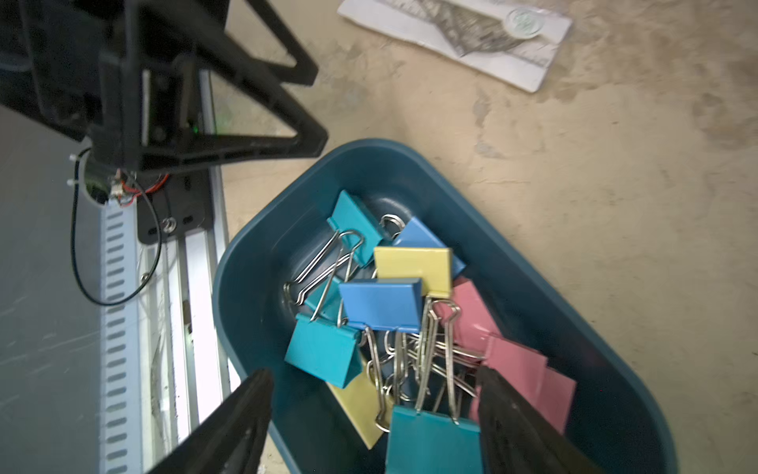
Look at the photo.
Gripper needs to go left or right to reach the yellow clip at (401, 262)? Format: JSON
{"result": "right"}

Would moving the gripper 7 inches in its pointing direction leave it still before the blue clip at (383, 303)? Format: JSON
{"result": false}

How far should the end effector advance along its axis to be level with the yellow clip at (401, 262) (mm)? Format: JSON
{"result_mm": 91}

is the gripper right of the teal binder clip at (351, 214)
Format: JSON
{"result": true}

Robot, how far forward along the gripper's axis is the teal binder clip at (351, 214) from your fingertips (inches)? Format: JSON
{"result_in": 5}

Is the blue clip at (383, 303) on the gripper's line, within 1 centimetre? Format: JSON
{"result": false}

